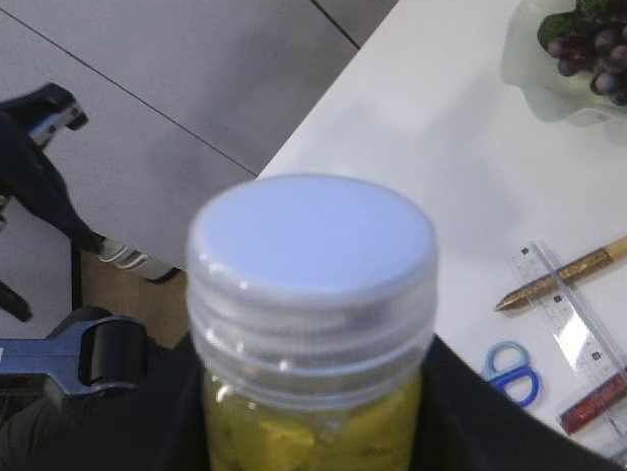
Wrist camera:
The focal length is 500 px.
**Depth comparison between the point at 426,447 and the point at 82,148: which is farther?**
the point at 82,148

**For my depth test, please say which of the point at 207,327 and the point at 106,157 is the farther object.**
the point at 106,157

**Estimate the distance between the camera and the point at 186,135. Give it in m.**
1.25 m

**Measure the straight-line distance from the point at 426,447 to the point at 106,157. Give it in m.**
1.30 m

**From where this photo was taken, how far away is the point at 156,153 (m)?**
1.27 m

